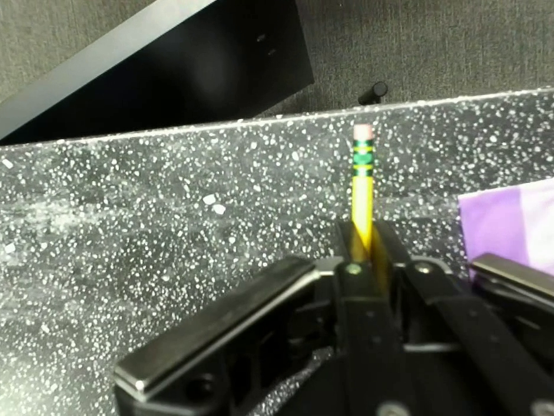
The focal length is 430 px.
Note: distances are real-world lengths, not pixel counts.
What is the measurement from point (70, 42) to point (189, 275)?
1085mm

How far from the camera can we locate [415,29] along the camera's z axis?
1.009 m

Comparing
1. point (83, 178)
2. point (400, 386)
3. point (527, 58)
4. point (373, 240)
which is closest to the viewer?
point (400, 386)

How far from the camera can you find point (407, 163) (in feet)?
0.709

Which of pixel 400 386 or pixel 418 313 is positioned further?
pixel 418 313

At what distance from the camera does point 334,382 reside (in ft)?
0.287

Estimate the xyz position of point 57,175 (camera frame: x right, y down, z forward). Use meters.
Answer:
(-0.120, -0.018, 0.242)

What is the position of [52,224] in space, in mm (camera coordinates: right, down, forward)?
(-126, 9, 247)

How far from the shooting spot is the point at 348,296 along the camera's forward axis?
0.369ft

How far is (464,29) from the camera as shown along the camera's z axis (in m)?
0.998

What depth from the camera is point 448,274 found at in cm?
12.8

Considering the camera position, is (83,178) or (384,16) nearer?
(83,178)

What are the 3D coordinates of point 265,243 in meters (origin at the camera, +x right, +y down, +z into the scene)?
(-0.006, 0.019, 0.232)

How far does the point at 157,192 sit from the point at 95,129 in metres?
0.160

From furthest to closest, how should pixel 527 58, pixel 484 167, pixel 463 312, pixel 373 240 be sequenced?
pixel 527 58
pixel 484 167
pixel 373 240
pixel 463 312

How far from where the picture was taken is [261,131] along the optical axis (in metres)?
0.223

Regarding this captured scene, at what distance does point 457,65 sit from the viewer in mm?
1013

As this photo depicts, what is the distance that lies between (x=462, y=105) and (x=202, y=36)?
0.602 feet

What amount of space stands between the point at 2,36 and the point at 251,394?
52.28 inches

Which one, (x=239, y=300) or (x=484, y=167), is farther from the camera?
(x=484, y=167)

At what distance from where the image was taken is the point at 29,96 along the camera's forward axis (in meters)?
0.280

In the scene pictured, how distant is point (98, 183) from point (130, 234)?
3.3 centimetres
